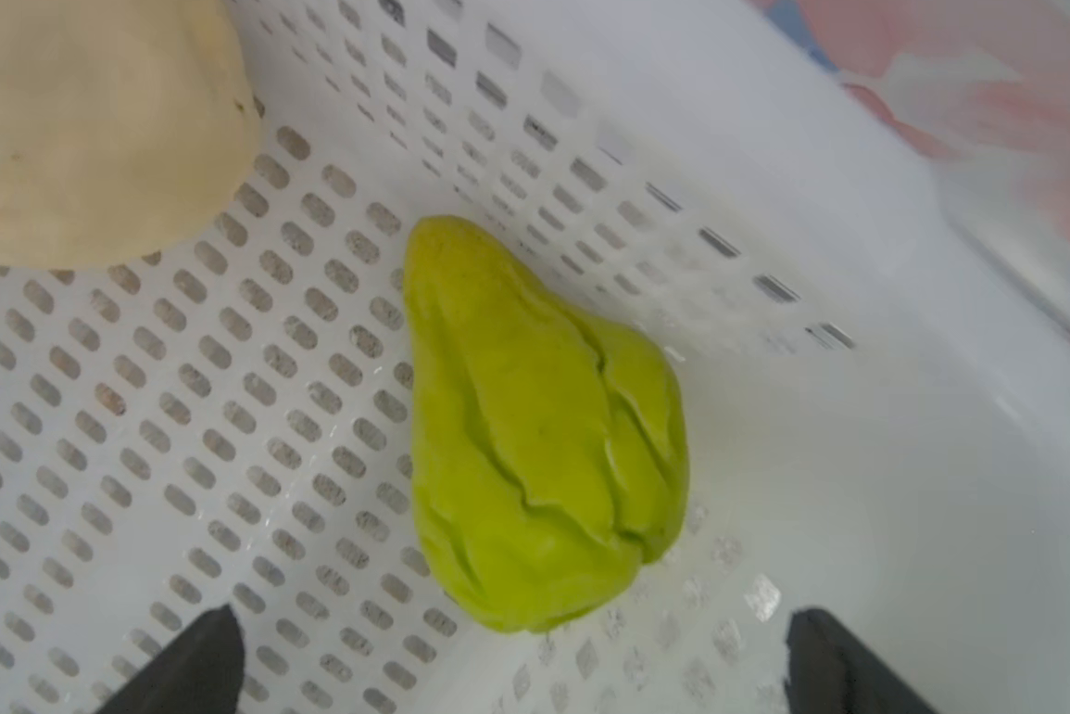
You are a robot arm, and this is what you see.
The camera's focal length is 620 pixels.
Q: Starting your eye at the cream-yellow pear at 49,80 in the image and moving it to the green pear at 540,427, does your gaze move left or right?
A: right
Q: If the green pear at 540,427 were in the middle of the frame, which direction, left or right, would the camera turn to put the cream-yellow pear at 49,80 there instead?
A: left
